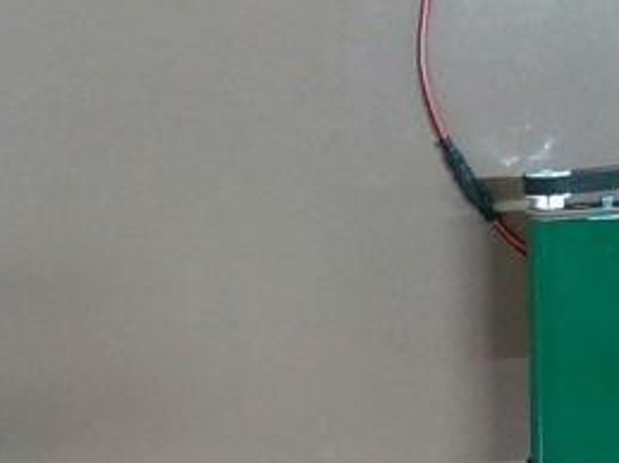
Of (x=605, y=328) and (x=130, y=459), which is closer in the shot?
(x=605, y=328)

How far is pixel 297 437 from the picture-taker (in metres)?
0.61

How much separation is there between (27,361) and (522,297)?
321mm

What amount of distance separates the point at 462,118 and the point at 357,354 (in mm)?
164

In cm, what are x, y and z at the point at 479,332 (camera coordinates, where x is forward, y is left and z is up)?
(60.6, -10.9, -6.6)

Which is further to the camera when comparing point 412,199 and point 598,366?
point 412,199

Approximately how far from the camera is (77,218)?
574 mm

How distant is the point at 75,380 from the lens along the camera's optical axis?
1.935ft

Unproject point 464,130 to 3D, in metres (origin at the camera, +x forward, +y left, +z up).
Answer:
(0.585, -0.096, 0.063)

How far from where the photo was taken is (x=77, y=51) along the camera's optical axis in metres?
0.56

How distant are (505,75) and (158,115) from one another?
0.21 metres

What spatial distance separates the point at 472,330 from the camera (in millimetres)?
606

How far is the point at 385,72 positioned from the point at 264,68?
0.07m

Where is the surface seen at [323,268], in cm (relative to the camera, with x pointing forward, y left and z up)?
(59.2, -0.8, -2.4)

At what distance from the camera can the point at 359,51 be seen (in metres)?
0.57

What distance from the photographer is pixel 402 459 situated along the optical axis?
2.021ft

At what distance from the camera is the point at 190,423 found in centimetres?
60.1

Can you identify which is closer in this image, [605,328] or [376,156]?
[605,328]

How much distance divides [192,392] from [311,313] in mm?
93

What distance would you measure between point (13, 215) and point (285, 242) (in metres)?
0.17

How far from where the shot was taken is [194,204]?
22.79 inches
